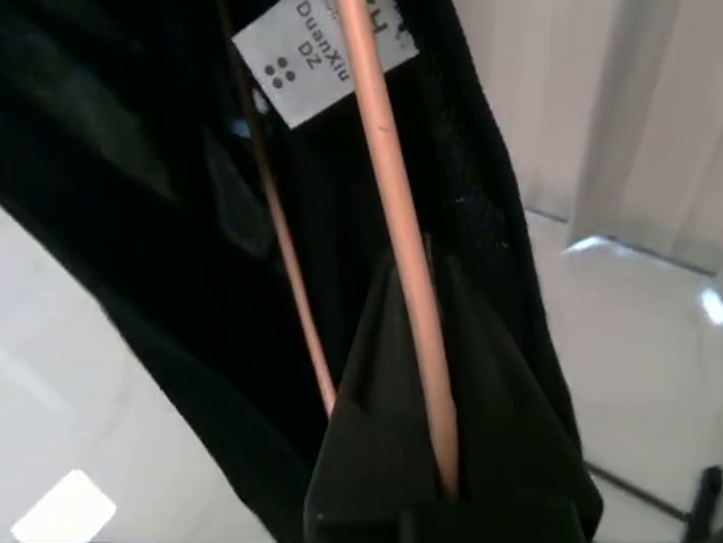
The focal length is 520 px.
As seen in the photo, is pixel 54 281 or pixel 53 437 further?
pixel 54 281

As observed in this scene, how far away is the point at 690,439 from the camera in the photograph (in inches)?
42.90

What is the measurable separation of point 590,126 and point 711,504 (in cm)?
86.7

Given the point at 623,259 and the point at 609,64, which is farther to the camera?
the point at 623,259

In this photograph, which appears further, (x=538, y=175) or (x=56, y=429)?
(x=538, y=175)

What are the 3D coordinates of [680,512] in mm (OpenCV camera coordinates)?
(639, 480, 995)

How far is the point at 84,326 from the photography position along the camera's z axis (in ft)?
4.87

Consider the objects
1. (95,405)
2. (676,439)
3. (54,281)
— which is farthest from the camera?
(54,281)

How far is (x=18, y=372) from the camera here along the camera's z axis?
4.594 ft

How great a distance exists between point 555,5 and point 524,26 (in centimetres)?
9.5

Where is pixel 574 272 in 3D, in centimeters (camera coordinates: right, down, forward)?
(59.8, 0.2, 141.3)

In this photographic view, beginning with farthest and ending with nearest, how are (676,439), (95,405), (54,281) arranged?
(54,281)
(95,405)
(676,439)

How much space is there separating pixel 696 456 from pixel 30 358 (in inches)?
66.07

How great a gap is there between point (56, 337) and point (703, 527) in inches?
64.45

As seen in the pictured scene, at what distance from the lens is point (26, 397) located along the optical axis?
1.34m

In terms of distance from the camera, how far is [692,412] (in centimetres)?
112.7

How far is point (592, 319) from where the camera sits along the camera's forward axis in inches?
51.61

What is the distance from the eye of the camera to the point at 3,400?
4.421ft

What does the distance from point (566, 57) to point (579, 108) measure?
0.14 metres

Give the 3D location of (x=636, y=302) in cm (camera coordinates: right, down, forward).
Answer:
(72.9, 8.2, 132.8)

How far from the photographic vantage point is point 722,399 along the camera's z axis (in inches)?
44.67

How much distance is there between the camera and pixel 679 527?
38.56 inches

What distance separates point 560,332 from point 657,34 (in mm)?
713
